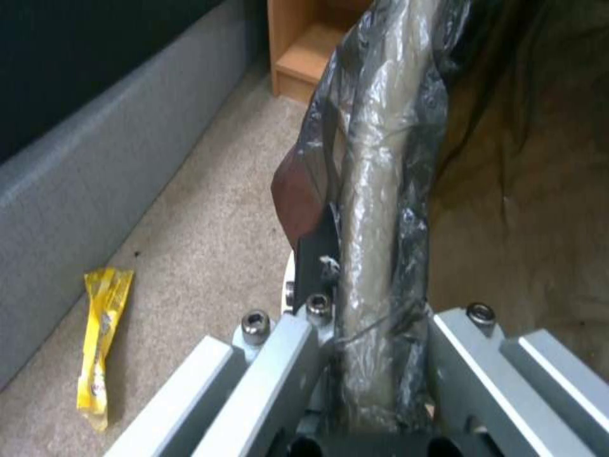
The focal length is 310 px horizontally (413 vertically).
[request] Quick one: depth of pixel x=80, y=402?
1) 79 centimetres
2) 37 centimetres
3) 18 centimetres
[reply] 2
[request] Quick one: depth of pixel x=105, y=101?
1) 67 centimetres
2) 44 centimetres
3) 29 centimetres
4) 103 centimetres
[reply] 2
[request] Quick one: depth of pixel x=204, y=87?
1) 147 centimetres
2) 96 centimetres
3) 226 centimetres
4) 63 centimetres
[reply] 4
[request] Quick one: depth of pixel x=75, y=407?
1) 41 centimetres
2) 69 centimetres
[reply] 1
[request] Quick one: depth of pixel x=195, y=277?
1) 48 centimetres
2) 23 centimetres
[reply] 1
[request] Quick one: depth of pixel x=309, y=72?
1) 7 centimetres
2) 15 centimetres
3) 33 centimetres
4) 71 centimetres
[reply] 4
